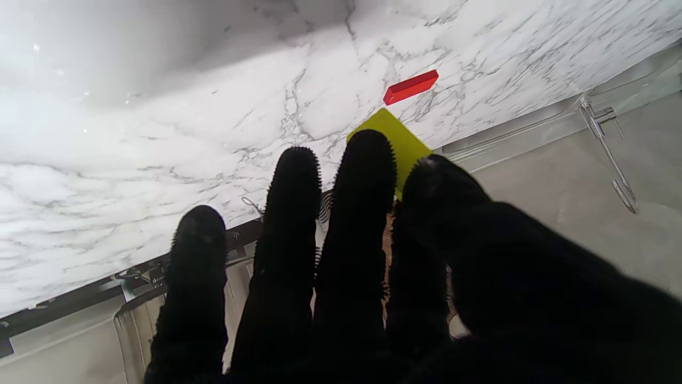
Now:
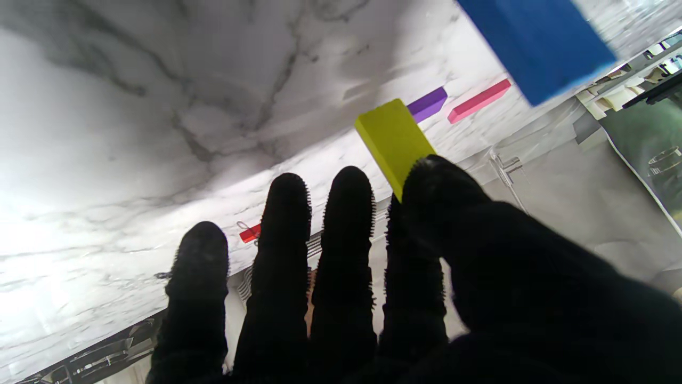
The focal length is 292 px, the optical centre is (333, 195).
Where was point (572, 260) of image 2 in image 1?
on the gripper
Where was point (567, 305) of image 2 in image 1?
on the gripper
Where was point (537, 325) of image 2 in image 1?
on the gripper
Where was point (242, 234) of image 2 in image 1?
[388, 91]
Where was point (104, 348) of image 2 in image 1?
hidden
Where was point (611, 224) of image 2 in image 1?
out of view
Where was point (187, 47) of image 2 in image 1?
out of view
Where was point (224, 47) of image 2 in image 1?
out of view
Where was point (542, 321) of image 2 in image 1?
on the gripper
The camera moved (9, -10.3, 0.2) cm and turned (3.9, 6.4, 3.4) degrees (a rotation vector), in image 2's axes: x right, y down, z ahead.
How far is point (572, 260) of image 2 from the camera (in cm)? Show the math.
In image 1: it moves with the camera, so can't triangulate
Depth by eye ≈ 5.2 cm
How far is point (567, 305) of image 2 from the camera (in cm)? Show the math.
In image 1: it moves with the camera, so can't triangulate
Depth by eye ≈ 4.8 cm
